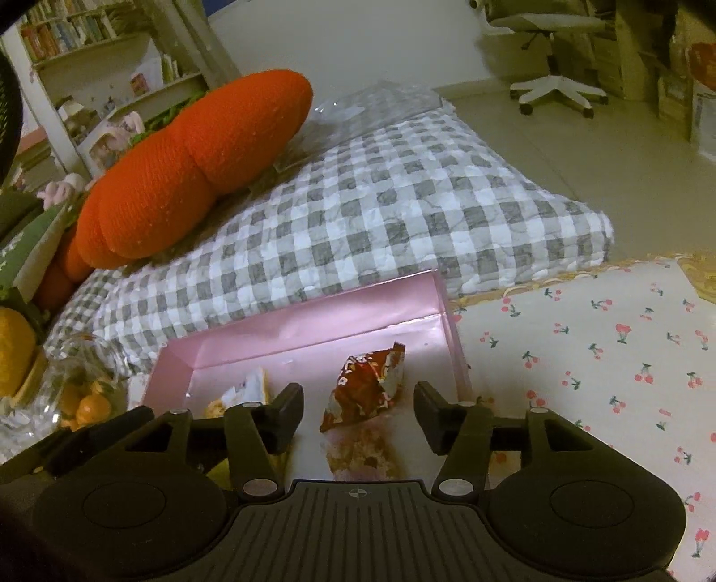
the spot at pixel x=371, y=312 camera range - 0.248 meters.
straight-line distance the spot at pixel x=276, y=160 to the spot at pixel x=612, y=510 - 0.436 meters.
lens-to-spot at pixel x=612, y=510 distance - 0.040 meters.
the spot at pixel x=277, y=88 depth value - 0.293 meters.
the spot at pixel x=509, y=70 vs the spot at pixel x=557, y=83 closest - The spot at pixel x=557, y=83.
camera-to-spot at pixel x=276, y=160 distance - 0.383 meters.
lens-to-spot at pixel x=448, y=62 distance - 1.507 meters.
